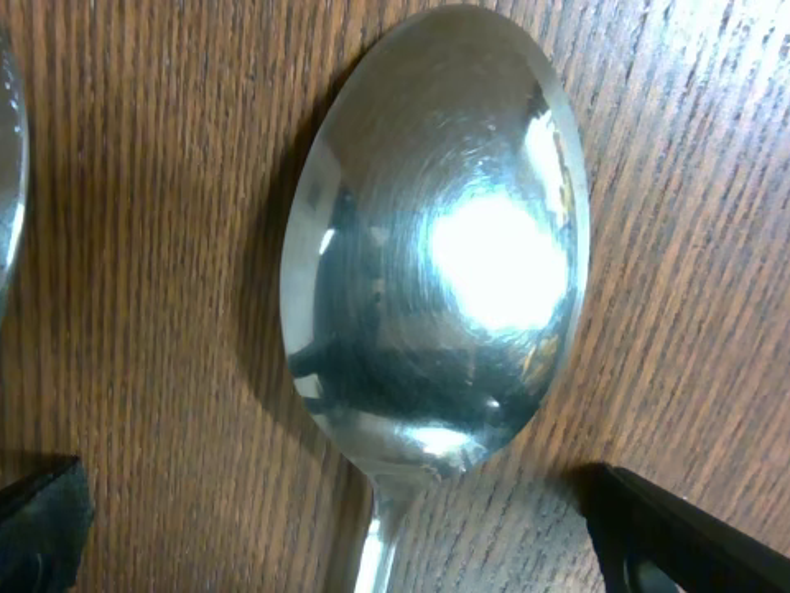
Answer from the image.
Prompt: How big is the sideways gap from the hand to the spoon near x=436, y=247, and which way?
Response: right 1.4 cm

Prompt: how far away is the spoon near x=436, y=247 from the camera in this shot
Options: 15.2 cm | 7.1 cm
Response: 7.1 cm

